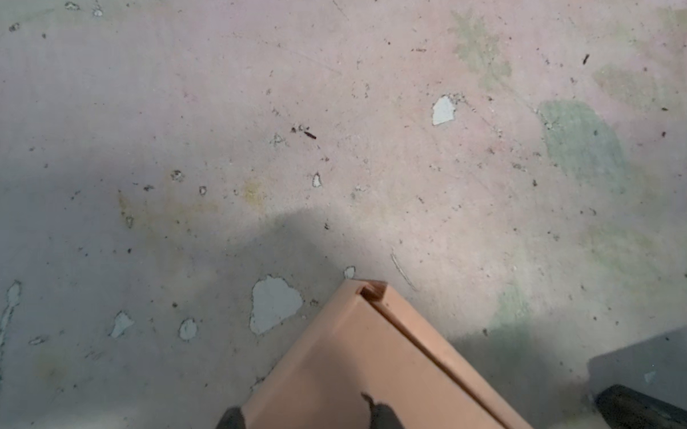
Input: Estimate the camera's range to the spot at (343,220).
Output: 15.0 cm.
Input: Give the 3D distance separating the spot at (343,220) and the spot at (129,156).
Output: 8.3 cm.
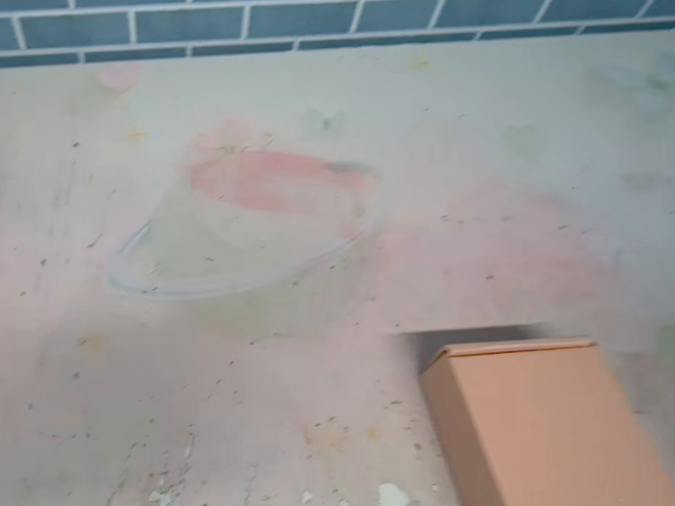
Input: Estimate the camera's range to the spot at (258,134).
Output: 50.0 cm.
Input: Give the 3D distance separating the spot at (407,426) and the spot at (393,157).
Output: 25.2 cm.
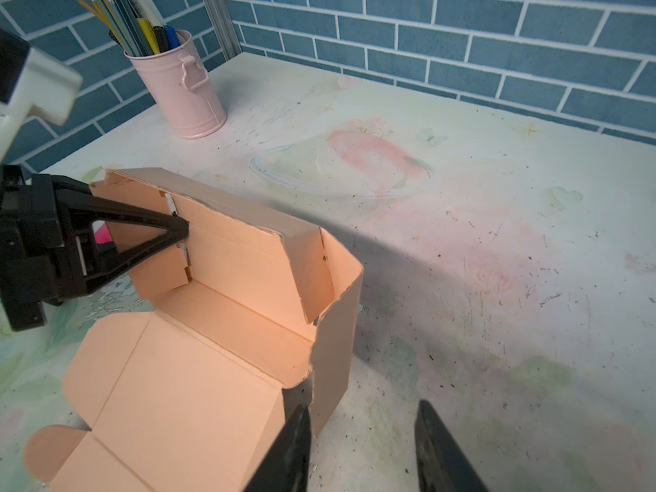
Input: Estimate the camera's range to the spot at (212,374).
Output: 20.7 cm.
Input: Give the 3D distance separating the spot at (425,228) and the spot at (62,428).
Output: 38.6 cm.
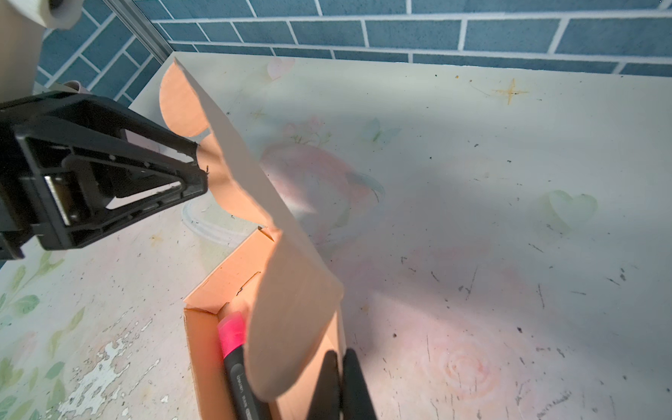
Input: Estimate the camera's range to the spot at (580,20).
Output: 25.5 cm.
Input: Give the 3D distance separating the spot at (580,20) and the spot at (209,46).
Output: 59.6 cm.
